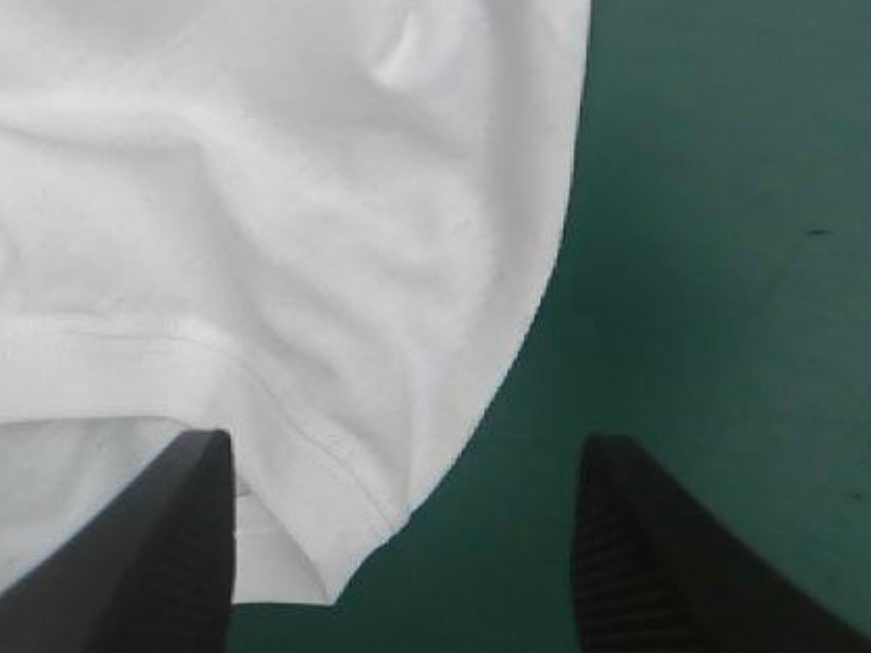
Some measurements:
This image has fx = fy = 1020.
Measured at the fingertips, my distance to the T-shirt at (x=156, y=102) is 0.141 m.
